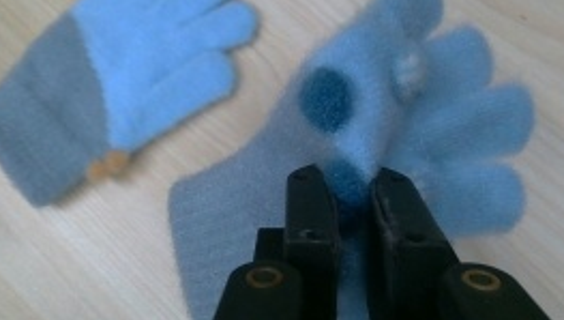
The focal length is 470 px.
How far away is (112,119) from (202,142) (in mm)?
40

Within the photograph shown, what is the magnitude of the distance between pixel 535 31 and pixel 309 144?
0.163 m

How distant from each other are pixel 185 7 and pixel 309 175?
5.99 inches

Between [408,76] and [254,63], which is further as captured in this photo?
[254,63]

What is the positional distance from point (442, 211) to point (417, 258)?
46mm

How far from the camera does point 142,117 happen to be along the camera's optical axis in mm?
206

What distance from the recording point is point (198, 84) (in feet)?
0.678

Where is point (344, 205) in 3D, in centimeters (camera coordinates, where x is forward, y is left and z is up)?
(8.8, -1.2, -0.9)

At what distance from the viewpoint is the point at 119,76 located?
0.685 ft

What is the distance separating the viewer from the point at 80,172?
0.204 metres

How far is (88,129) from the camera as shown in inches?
8.07

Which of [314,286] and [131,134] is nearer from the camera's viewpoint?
[314,286]

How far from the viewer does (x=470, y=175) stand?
0.110m

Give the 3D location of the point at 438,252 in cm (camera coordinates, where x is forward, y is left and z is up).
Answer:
(6.4, -2.2, -1.3)

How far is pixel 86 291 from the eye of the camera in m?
0.210

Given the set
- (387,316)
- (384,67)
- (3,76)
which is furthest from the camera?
(3,76)

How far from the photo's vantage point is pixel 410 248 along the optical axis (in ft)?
0.210

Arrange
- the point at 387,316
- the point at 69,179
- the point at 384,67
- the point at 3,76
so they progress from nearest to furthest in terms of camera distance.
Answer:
the point at 387,316, the point at 384,67, the point at 69,179, the point at 3,76

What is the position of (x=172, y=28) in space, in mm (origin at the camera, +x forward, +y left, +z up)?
(211, 49, 59)

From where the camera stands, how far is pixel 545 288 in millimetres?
189

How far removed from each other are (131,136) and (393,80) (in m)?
0.143

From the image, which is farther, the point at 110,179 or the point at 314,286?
the point at 110,179
